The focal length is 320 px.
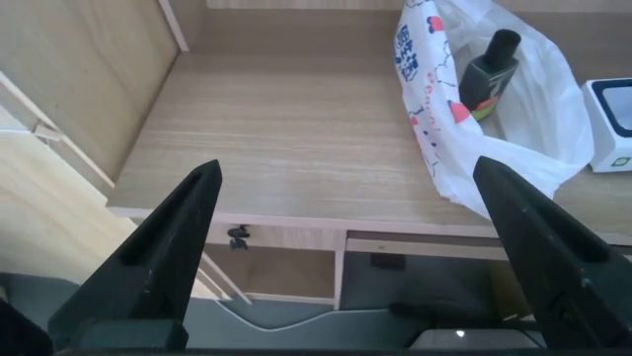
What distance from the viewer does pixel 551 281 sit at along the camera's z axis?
0.086 m

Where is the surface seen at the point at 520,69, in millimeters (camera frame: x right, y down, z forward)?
(264, -147, 411)

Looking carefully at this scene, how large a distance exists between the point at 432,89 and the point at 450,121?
2.00 inches

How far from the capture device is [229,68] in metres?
0.514

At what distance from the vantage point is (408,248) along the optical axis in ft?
1.526

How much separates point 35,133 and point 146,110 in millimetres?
167

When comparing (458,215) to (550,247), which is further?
(458,215)

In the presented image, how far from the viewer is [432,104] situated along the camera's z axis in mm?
351

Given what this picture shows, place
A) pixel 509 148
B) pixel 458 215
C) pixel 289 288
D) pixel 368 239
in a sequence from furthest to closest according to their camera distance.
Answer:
pixel 289 288, pixel 368 239, pixel 458 215, pixel 509 148

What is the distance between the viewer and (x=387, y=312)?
0.912 m

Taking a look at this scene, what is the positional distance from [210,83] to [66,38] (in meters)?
0.186

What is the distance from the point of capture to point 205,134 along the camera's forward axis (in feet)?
1.442

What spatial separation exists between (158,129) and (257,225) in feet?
0.638

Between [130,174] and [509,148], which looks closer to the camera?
[509,148]

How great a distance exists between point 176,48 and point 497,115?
0.501m

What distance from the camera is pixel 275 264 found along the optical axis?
0.889m

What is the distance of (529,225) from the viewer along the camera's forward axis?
0.312ft

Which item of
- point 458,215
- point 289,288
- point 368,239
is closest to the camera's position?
point 458,215

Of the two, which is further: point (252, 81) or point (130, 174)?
point (252, 81)

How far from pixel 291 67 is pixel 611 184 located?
17.83 inches

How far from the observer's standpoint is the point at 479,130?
296 mm

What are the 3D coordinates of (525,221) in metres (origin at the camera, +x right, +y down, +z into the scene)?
(0.064, 0.011, 0.097)

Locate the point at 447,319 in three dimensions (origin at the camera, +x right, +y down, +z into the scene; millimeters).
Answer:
(370, 372, 895)
